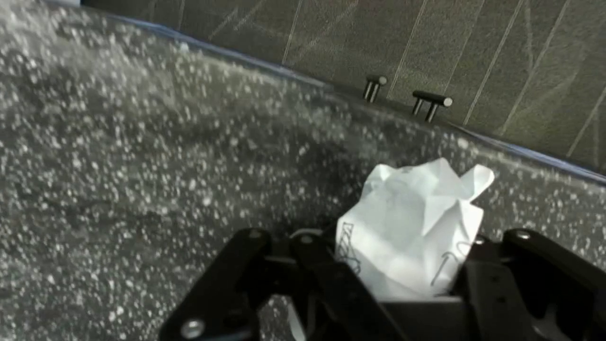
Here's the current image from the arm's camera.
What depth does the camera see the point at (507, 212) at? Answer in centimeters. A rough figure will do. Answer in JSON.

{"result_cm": 16}

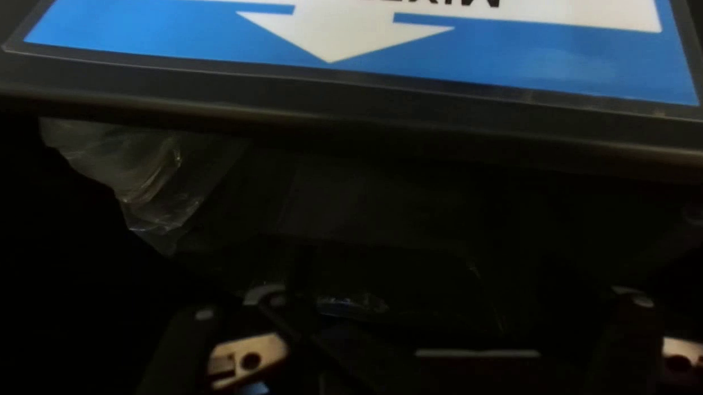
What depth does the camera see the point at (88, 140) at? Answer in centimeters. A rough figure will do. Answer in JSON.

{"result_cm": 25}

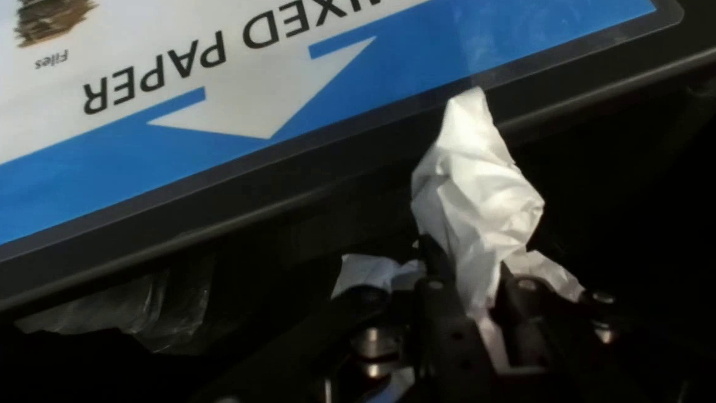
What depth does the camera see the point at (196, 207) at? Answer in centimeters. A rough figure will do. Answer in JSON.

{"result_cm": 17}

